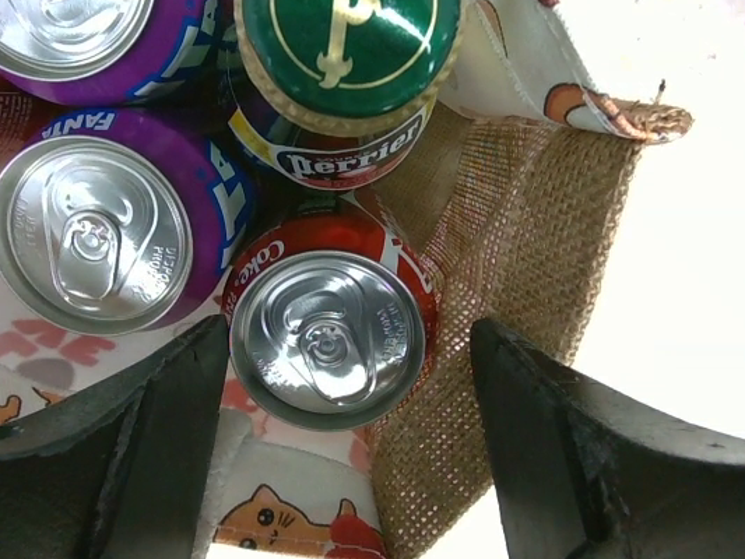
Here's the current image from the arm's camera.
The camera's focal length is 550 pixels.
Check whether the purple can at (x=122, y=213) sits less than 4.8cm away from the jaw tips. No.
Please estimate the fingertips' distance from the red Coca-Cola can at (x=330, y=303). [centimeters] 1.2cm.
